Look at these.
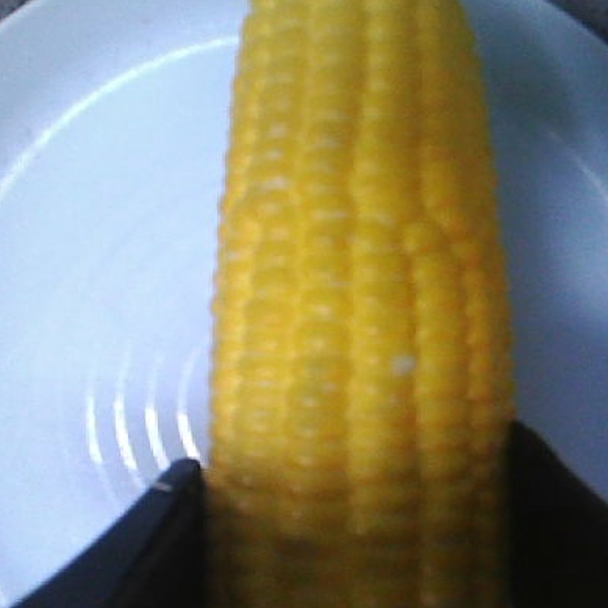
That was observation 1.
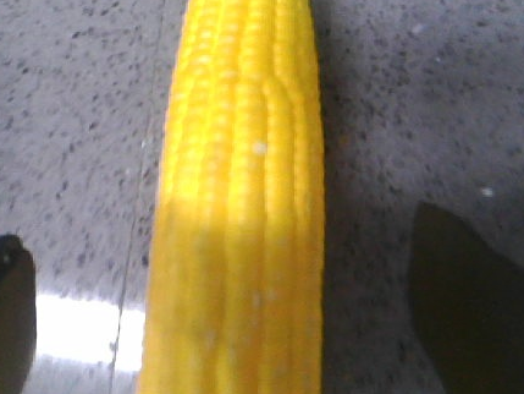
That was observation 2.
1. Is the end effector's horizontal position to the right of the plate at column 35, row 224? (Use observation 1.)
Yes.
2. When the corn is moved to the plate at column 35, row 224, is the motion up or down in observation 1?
Up.
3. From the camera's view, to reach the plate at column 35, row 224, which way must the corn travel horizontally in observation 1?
Left.
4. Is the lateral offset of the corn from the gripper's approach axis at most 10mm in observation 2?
No.
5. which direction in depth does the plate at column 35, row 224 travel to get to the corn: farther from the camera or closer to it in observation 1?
Closer.
